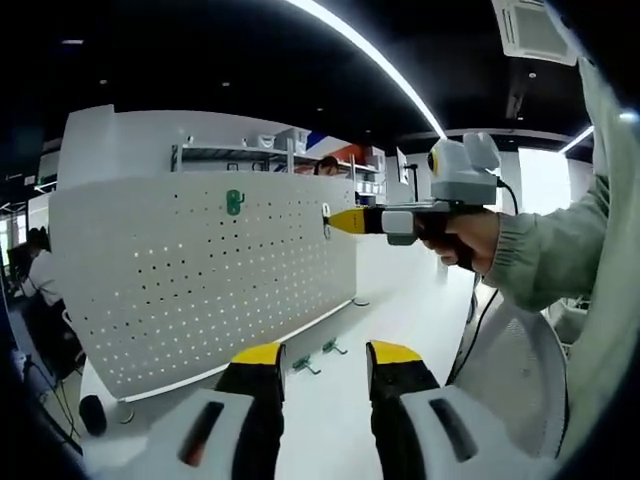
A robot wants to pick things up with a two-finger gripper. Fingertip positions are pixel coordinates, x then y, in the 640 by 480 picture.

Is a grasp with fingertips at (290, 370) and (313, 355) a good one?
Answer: Yes

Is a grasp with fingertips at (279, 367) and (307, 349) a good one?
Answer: No

